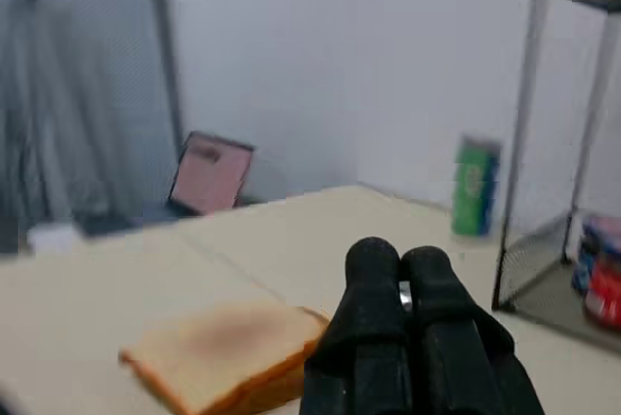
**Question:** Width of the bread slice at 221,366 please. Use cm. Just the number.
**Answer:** 13.6

